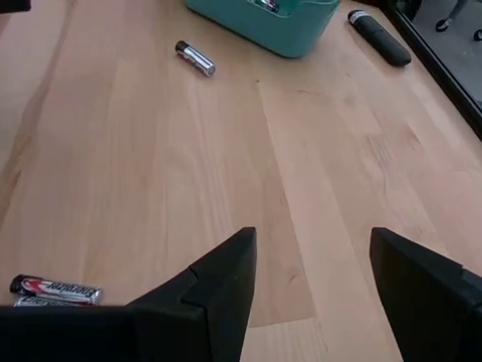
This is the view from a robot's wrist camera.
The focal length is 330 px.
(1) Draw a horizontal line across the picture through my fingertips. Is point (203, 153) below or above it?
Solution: Point (203, 153) appears above the fingertips in the picture.
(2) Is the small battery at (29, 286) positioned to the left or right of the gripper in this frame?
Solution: The small battery at (29, 286)? left.
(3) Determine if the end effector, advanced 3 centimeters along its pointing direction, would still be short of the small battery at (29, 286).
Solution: Yes
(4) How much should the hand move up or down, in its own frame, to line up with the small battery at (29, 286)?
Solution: It's 5.6 centimeters down.
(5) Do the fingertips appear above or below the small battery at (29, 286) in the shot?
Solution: The fingertips appear above the small battery at (29, 286) in the shot.
